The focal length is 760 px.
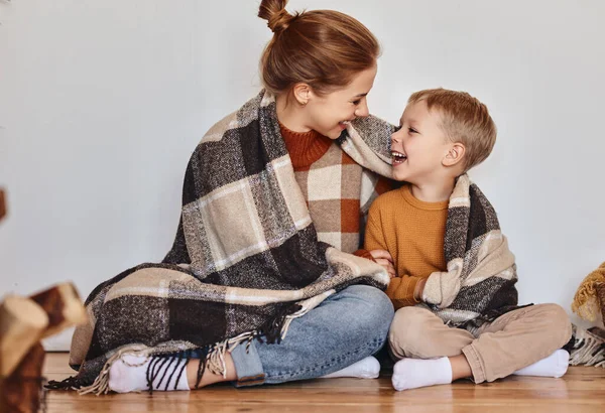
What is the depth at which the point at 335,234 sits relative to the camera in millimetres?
1864

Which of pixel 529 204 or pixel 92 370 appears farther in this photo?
pixel 529 204

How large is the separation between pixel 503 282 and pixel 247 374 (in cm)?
65

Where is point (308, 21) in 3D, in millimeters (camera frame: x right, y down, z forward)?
(12, -414, 1707)

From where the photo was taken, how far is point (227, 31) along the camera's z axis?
211cm

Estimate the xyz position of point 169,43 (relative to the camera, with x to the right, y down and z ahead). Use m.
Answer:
(-0.37, -0.45, 2.11)

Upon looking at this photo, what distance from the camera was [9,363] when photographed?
2.45 ft

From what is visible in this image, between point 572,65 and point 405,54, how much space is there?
45 centimetres

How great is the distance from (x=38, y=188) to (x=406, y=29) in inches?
43.7

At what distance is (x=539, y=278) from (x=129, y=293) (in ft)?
3.77

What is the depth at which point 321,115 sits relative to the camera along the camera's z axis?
1758mm

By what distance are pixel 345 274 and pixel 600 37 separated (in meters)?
1.03

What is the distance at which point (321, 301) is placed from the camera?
63.6 inches

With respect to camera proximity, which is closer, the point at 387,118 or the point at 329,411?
the point at 329,411

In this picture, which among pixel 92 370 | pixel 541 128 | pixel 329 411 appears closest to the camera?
pixel 329 411

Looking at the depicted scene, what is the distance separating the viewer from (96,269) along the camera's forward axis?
7.06 ft

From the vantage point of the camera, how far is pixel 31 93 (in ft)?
6.91

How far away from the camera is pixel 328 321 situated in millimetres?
1555

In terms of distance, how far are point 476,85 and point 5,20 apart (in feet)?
4.27

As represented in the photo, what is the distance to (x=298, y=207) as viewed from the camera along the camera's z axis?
5.75 ft

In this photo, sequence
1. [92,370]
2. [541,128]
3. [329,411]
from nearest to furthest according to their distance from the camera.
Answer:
[329,411]
[92,370]
[541,128]

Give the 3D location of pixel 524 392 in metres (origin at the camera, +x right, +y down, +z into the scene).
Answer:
(0.43, 0.36, 1.46)

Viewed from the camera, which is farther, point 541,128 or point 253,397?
point 541,128
